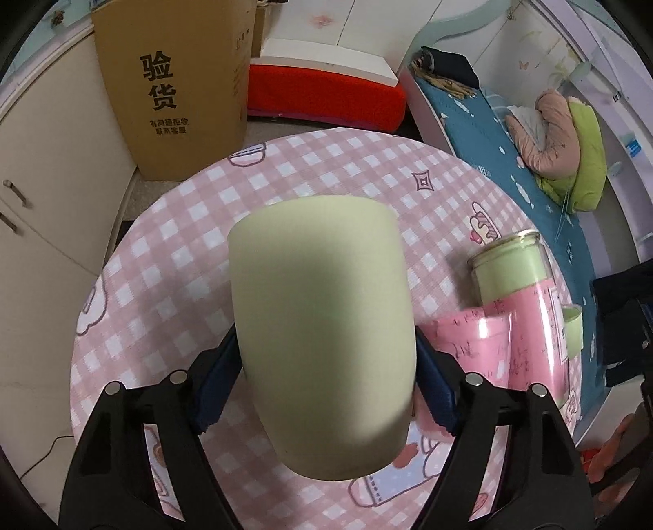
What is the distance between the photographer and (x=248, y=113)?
98.4cm

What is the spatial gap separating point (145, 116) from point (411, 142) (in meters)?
0.85

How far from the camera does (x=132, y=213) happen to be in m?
0.79

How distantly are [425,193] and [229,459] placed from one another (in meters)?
0.25

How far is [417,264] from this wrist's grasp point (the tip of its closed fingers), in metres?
0.09

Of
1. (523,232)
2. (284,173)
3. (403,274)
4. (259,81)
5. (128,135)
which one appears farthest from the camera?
(259,81)

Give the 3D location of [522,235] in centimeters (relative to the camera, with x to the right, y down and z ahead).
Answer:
(13.4, -1.9, 13.3)

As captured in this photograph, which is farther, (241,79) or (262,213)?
(241,79)

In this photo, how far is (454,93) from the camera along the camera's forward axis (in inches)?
36.69

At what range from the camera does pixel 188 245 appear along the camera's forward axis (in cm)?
14.3

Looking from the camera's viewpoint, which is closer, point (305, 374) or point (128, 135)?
point (305, 374)

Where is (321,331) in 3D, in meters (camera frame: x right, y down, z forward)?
(-0.002, 0.021, 0.074)

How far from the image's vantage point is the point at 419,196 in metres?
0.20

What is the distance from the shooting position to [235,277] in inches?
3.48

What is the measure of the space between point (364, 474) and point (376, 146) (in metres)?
0.24

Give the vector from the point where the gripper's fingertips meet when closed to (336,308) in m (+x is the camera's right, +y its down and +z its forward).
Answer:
(0.003, -0.021, -0.055)

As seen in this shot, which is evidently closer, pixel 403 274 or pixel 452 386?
pixel 452 386

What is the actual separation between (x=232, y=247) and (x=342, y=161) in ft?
0.46

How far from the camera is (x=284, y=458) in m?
0.08

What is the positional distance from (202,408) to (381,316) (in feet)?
0.22

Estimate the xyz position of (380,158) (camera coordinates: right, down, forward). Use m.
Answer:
(0.048, -0.094, 0.208)

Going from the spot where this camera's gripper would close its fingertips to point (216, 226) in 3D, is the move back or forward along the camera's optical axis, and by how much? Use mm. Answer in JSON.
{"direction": "forward", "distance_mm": 21}

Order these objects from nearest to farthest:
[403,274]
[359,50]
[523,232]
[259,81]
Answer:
[403,274], [523,232], [259,81], [359,50]

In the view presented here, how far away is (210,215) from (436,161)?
0.723 feet

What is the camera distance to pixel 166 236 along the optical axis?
140 mm

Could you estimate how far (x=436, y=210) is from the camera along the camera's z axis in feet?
0.67

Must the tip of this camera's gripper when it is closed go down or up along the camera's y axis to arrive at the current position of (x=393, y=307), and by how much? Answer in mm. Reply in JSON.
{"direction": "up", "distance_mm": 19}
